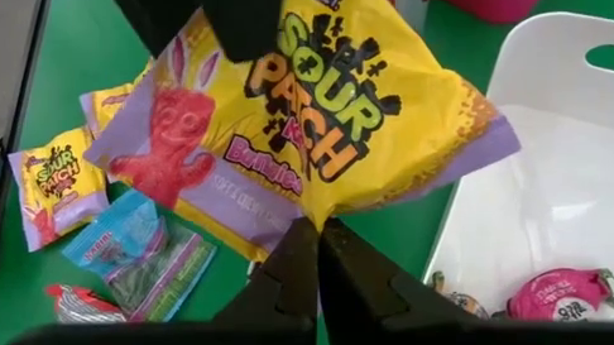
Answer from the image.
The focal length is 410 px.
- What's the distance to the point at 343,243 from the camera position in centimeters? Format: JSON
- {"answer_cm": 8.9}
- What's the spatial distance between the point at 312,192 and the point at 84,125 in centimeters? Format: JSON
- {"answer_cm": 29.2}
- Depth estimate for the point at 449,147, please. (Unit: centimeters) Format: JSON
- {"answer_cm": 9.3}
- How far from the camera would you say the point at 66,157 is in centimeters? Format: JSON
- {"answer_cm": 29.5}
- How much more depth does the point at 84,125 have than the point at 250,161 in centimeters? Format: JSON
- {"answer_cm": 21.9}
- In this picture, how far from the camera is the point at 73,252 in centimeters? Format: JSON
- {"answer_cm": 26.5}
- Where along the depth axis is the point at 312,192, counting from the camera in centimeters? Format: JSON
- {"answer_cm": 10.0}
